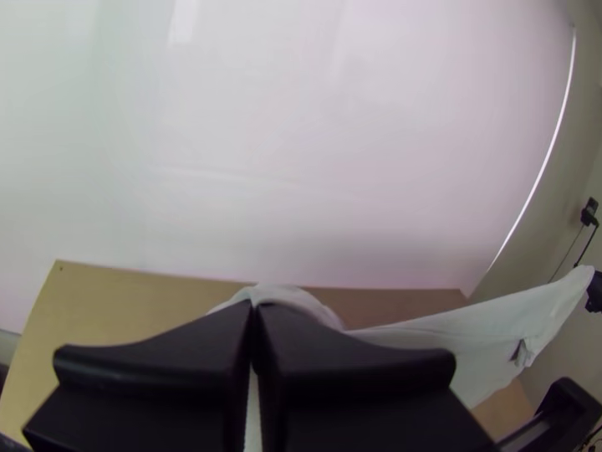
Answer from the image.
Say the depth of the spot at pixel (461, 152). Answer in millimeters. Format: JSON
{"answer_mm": 640}
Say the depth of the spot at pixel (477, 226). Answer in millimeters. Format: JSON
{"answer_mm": 833}
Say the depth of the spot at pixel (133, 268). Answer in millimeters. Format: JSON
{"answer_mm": 533}
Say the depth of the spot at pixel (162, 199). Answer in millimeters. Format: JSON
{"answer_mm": 478}
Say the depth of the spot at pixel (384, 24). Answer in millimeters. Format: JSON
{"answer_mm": 423}
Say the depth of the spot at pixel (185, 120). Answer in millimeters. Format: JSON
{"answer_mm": 420}
